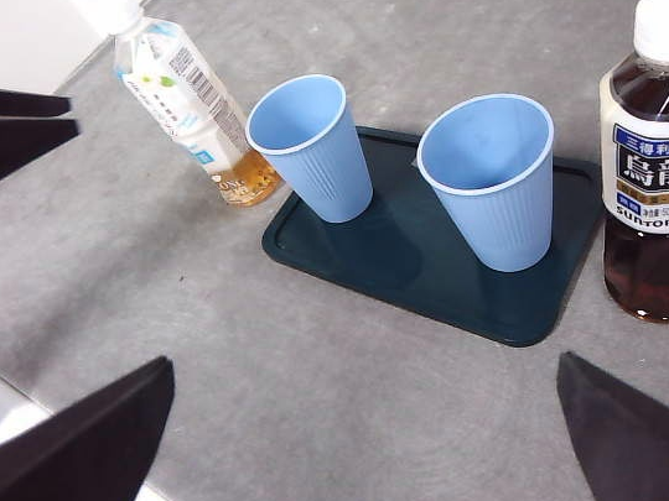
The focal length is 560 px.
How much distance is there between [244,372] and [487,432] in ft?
0.631

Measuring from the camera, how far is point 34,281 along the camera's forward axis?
0.613 metres

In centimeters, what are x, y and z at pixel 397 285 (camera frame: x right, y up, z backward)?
(4.9, -2.7, -43.1)

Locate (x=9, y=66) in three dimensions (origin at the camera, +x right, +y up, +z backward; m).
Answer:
(-0.465, 0.265, -0.824)

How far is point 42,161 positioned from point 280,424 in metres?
0.539

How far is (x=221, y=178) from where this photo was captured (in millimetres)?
523

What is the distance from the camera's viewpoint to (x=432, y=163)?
36.1 centimetres

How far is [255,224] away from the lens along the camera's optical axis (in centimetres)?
53.2

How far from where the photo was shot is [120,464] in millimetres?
104

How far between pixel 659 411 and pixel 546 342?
0.946 feet

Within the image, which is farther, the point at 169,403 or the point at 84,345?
the point at 84,345

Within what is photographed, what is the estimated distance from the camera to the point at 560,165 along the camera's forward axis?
16.95 inches

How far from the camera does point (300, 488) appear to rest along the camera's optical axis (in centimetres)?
37.7

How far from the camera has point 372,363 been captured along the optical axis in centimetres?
40.6

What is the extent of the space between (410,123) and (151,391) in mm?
454

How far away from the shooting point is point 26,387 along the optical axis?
528 mm

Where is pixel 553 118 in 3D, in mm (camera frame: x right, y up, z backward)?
(186, 113, -465)

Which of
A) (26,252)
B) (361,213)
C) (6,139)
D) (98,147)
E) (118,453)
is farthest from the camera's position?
(98,147)

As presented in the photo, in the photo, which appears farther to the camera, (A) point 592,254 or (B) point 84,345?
(B) point 84,345

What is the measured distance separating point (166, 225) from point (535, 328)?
0.380m

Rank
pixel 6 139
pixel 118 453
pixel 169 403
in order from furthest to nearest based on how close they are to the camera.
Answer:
pixel 6 139 → pixel 169 403 → pixel 118 453

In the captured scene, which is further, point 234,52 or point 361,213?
point 234,52

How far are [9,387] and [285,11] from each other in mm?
535
